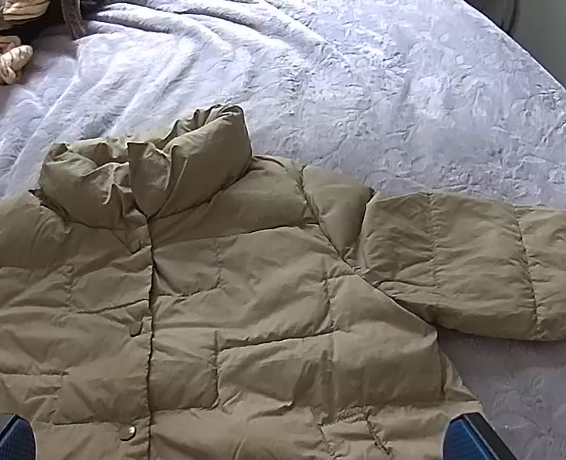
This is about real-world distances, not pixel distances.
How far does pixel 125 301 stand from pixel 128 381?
9.6 centimetres

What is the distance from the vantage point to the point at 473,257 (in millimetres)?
452

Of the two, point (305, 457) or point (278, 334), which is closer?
point (305, 457)

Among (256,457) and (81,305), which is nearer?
(256,457)

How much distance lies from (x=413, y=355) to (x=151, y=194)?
0.305 meters

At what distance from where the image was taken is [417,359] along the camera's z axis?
1.254ft

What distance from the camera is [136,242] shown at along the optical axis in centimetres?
49.0

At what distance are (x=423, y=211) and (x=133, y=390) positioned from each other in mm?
329

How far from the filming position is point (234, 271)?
465mm

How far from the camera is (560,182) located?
0.528 metres

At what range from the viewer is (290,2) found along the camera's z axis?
874mm

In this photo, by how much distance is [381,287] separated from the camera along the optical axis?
0.429 meters

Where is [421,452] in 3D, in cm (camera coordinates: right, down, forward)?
(10.8, 16.4, 33.0)

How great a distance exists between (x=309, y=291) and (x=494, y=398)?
19.2cm

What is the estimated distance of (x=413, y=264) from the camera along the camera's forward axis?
0.449 meters

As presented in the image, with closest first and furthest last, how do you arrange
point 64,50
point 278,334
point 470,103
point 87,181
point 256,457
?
point 256,457 → point 278,334 → point 87,181 → point 470,103 → point 64,50

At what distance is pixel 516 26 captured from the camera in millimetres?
1640

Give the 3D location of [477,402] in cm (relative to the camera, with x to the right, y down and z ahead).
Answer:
(16.3, 13.8, 36.2)

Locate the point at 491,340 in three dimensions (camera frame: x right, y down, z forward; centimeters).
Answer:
(19.2, 9.6, 40.8)

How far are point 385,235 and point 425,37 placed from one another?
0.475 metres

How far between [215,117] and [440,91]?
1.092 feet

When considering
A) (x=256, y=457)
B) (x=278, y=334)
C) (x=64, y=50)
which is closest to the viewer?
(x=256, y=457)
